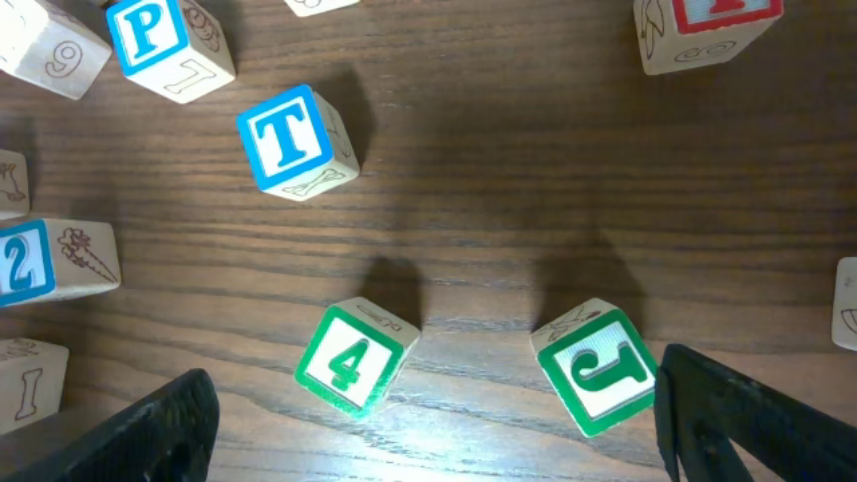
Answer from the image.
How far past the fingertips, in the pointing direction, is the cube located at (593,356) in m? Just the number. 0.033
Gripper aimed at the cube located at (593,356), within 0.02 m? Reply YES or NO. NO
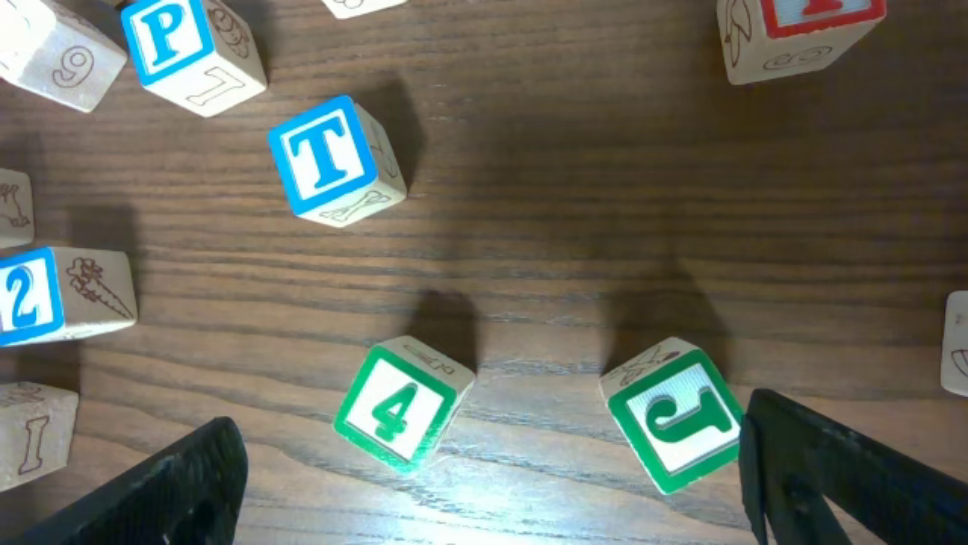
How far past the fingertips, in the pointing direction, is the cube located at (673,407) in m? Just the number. 0.033
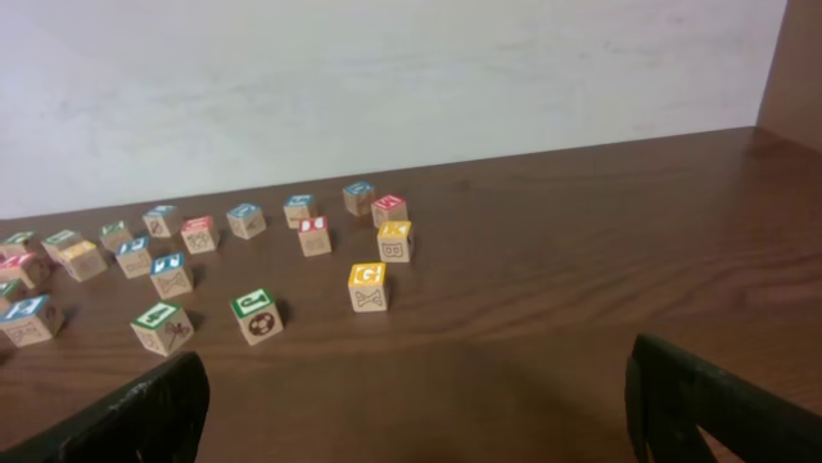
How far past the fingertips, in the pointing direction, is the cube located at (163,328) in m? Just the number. 0.197
